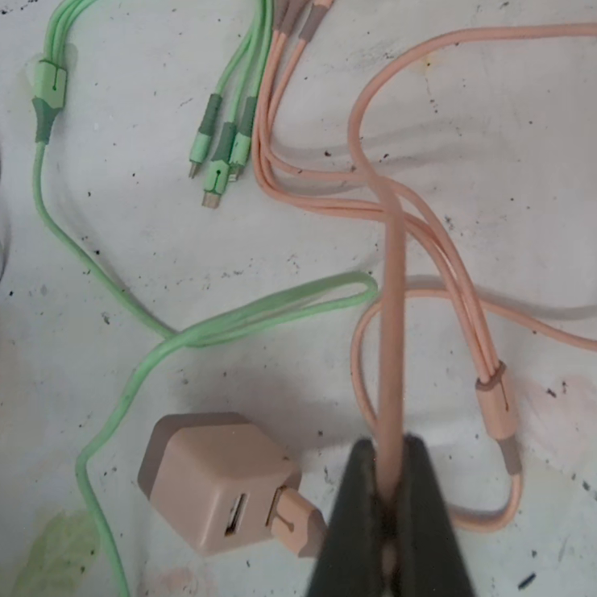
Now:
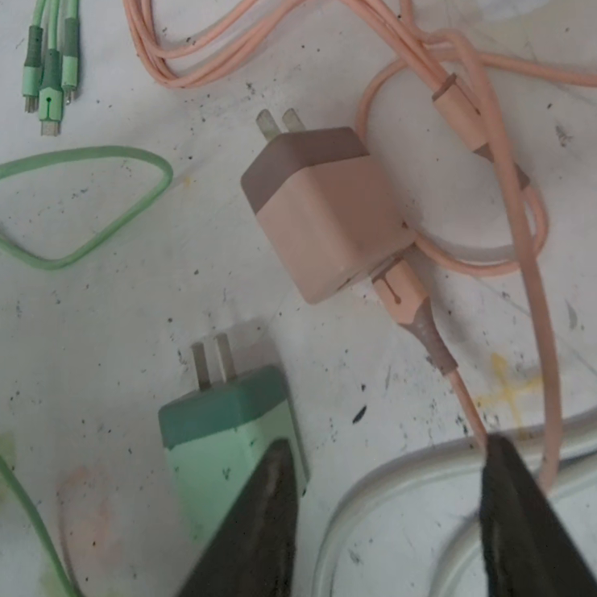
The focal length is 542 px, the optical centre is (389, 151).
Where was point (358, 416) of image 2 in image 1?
[525, 583]
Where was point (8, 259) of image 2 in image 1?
[129, 321]
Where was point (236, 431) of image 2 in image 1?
hidden
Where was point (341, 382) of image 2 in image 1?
[510, 543]
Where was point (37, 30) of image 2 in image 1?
[218, 98]
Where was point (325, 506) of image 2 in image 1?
out of view
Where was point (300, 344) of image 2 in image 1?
[469, 493]
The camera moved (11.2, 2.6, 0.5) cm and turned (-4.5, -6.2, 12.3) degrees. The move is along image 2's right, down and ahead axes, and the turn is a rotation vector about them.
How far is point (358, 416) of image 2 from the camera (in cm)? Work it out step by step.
Same point in image 1: (525, 583)
Lens distortion: small, but non-square pixels can throw off triangulation
Estimated depth: about 19.7 cm
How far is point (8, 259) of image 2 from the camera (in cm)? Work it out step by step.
Same point in image 1: (129, 321)
Lens distortion: small, but non-square pixels can throw off triangulation
Estimated depth: about 27.0 cm
